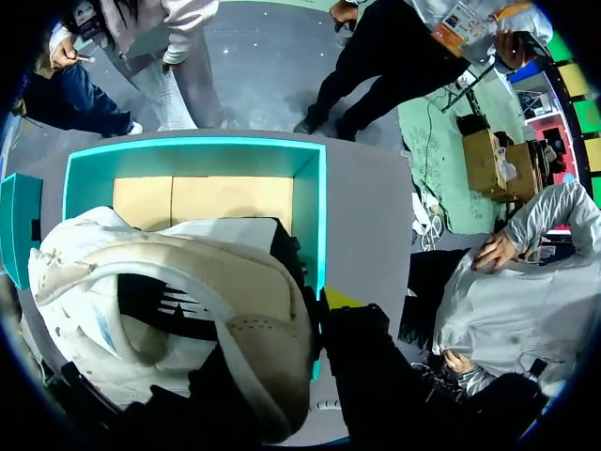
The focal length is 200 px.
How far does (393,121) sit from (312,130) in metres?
0.738

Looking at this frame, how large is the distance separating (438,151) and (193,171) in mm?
1942

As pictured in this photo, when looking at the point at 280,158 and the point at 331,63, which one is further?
the point at 331,63

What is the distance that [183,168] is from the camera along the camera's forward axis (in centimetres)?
24.7

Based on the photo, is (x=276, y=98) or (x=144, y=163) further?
(x=276, y=98)

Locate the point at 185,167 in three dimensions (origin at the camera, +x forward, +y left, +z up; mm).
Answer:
(244, 172, 70)

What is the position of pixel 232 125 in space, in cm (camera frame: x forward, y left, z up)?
(105.4, 43.5, 54.6)

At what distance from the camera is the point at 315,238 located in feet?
0.696

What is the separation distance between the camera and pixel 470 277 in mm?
351

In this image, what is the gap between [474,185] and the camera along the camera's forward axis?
1548 mm

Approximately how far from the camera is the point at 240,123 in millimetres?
1066

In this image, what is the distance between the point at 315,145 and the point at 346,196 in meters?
0.184

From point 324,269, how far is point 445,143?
2.079 meters

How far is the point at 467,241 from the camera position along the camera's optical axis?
62.85 inches

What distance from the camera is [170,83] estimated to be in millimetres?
358

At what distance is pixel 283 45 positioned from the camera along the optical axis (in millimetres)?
1128

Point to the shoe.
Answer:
(179, 301)

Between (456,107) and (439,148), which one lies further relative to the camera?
(456,107)
